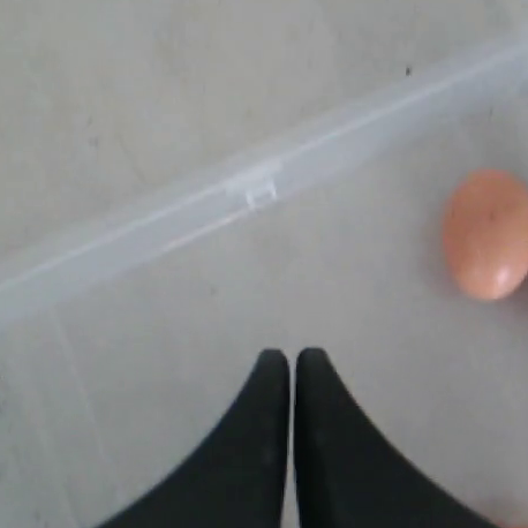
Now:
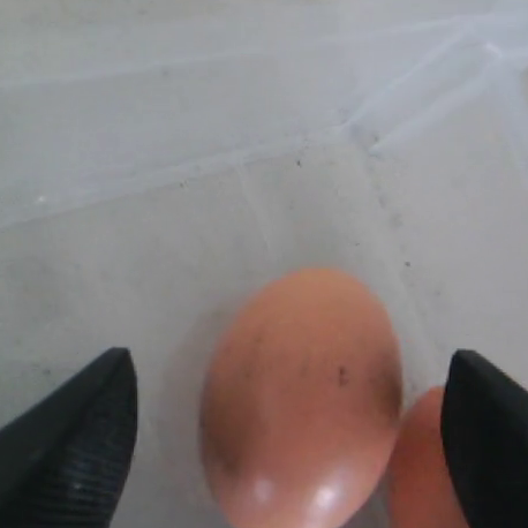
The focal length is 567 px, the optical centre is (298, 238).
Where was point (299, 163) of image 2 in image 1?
[490, 114]
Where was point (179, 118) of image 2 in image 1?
[422, 102]
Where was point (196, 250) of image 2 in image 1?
[437, 169]
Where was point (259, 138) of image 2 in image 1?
[466, 104]
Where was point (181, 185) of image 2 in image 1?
[427, 136]
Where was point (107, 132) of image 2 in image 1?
[389, 116]
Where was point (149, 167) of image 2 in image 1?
[410, 130]
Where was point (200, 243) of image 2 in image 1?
[439, 165]
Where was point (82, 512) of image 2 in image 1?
on the gripper
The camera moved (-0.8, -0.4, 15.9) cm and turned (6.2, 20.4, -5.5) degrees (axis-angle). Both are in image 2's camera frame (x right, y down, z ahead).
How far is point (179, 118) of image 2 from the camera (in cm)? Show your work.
In image 1: (422, 102)
Lens distortion: small
Corrected for the turn = (422, 102) rotated by (-6.2, -20.4, 5.5) degrees = (227, 170)
Disparity in y = 170 - 118 = 52 px
Pixels from centre = 170 - 238 = -68 px
Depth = (focal length · move down - pixels from centre · move ahead) / disparity = (567 · (-0.4) - (-68) · 15.9) / 52 = (-226.8 - (-1081.2)) / 52 = 854.4 / 52 = 16.4 cm
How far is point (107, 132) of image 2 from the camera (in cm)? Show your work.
In image 1: (389, 116)
Lens distortion: small
Corrected for the turn = (389, 116) rotated by (-6.2, -20.4, 5.5) degrees = (193, 179)
Disparity in x = 193 - 107 = 86 px
Pixels from centre = 193 - 298 = -105 px
Depth = (focal length · move right - pixels from centre · move ahead) / disparity = (567 · (-0.8) - (-105) · 15.9) / 86 = (-453.6 - (-1669.5)) / 86 = 1215.9 / 86 = 14.1 cm
